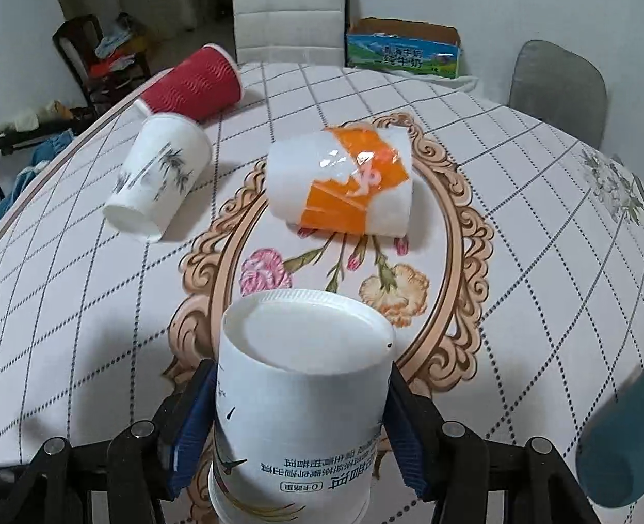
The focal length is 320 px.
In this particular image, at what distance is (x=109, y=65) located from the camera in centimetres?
144.2

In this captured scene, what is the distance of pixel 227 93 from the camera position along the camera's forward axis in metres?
0.321

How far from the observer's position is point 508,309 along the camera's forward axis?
0.207m

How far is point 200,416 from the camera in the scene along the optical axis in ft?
0.262

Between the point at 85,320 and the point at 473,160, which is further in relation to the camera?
the point at 473,160

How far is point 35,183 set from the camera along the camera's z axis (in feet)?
0.994

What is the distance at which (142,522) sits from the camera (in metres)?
0.036

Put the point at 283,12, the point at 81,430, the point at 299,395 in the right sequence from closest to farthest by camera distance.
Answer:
the point at 299,395
the point at 81,430
the point at 283,12

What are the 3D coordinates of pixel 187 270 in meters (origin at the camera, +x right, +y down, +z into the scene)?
(-0.105, 0.006, 0.230)

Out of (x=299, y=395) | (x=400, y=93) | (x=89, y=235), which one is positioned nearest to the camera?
(x=299, y=395)

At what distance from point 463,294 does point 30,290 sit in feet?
1.348

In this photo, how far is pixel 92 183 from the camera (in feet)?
0.980

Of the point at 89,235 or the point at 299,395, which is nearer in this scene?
the point at 299,395

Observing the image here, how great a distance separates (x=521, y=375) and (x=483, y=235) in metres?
0.118

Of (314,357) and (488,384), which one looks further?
(488,384)

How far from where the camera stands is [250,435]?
0.075 meters

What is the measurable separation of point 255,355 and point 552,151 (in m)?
0.443

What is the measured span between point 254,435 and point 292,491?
0.023 metres

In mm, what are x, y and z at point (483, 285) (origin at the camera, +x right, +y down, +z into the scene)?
(124, 17, 217)

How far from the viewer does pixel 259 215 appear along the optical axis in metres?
0.255

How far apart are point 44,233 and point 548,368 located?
1.706ft

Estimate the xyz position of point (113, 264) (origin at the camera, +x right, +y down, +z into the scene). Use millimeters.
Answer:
(-186, 0, 236)

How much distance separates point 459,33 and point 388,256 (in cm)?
92.2
